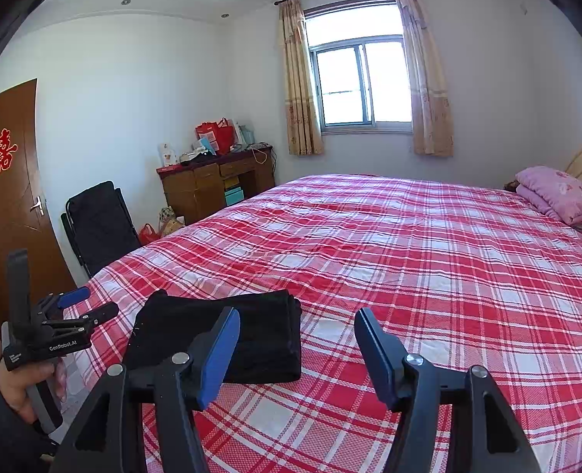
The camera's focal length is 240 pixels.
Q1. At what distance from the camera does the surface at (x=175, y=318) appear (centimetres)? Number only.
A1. 33.2

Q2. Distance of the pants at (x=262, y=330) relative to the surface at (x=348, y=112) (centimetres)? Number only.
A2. 240.9

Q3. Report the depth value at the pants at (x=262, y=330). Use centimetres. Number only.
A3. 30.0

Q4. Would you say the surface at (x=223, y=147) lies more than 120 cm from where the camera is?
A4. Yes

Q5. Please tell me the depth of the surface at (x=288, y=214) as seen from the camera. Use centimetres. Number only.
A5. 83.1

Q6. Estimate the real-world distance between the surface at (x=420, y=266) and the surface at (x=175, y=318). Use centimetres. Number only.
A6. 47.6

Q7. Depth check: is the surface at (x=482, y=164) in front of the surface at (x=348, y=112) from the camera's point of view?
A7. Yes

